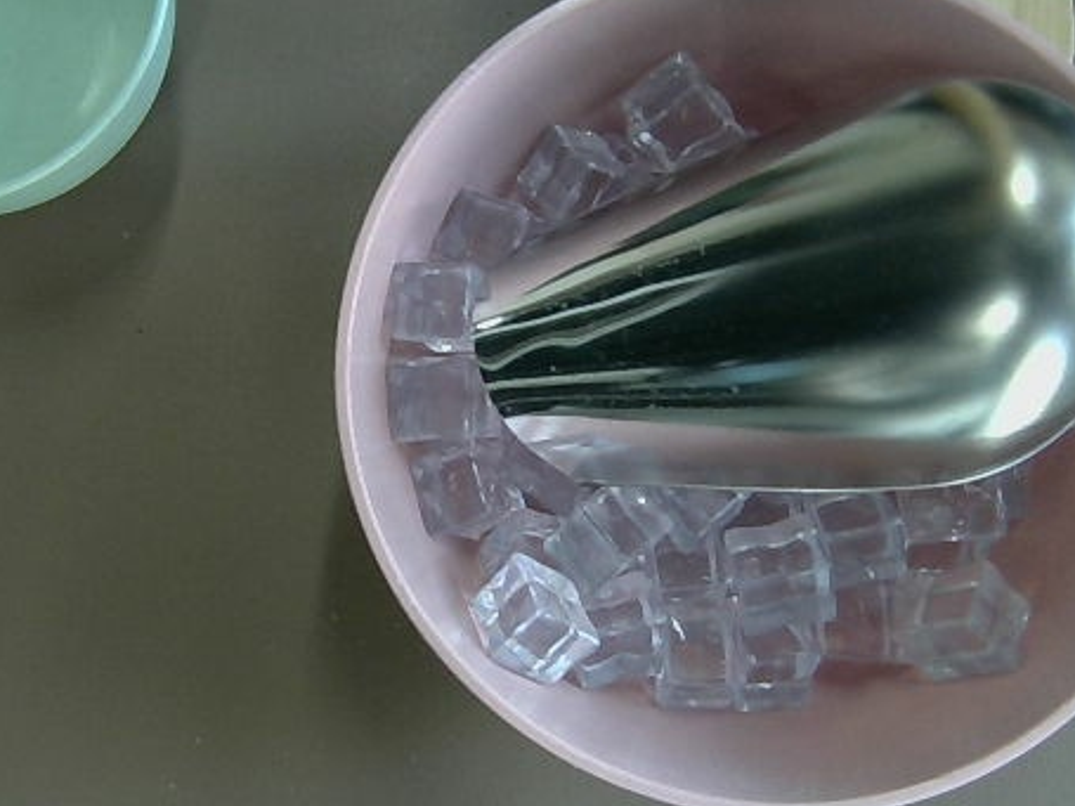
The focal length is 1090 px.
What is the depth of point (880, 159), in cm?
24.3
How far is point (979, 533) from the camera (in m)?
0.28
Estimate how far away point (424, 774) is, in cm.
33.8
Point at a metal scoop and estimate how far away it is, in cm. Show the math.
Position in the image: (906, 299)
Endpoints: (796, 151), (910, 486)
Size in the image = sqrt((910 - 796)^2 + (486 - 151)^2) = 354 px
True size ≈ 8.3 cm
Distance = focal length * true size / size in the image = 1090 * 8.3 / 354 = 25.6 cm
